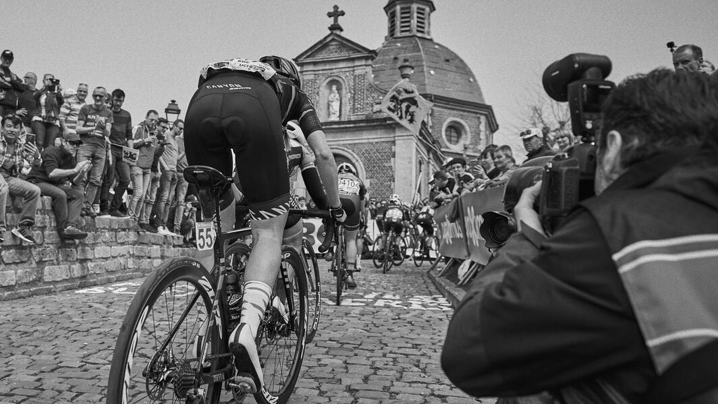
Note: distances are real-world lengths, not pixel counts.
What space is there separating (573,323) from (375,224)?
2170cm

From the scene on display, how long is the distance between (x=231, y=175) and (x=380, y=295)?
6.14 meters

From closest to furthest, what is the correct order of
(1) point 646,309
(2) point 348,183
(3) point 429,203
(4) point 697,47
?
1. (1) point 646,309
2. (4) point 697,47
3. (2) point 348,183
4. (3) point 429,203

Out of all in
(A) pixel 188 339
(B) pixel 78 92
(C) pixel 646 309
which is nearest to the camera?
(C) pixel 646 309

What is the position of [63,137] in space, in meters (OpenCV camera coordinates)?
(-5.10, -1.12, 9.55)

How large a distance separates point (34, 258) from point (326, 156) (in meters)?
7.06

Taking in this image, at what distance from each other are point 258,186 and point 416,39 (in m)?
62.8

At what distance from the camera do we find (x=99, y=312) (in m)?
6.31

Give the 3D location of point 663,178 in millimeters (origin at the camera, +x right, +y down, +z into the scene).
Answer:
(601, -47, 1097)

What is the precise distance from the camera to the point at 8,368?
12.5ft

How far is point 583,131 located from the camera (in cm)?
151

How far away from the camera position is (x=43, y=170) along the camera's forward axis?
346 inches

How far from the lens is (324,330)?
553 cm

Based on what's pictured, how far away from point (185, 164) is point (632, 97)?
41.7 feet

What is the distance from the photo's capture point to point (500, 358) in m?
1.16

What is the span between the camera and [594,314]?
1062 mm

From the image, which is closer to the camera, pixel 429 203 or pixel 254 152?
pixel 254 152

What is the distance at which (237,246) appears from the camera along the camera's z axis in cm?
282

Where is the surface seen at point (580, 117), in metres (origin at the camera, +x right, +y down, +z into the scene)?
(0.60, -0.23, 1.50)

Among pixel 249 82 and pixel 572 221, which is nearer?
pixel 572 221

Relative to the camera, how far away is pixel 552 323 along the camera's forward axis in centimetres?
110

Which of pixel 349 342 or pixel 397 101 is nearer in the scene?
pixel 349 342

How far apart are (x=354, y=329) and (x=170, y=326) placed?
3.46 m
